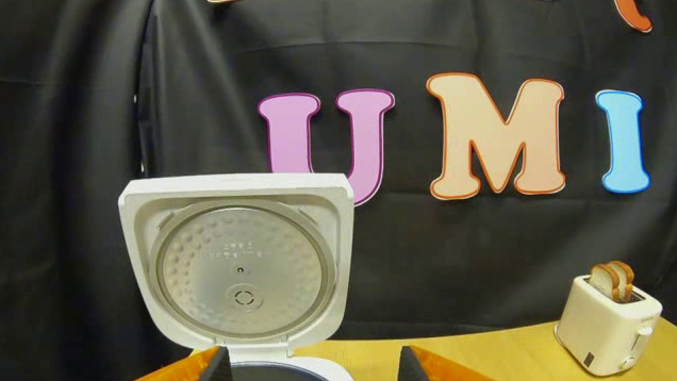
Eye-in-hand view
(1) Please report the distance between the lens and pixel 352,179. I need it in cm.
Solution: About 71.9 cm.
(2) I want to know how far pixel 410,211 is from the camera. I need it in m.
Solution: About 0.713 m.
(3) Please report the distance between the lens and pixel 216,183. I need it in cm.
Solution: About 29.2 cm.
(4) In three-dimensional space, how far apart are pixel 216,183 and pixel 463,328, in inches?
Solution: About 28.8 in.
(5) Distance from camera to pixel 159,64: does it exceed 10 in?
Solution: Yes.
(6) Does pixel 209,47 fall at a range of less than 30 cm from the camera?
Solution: No.
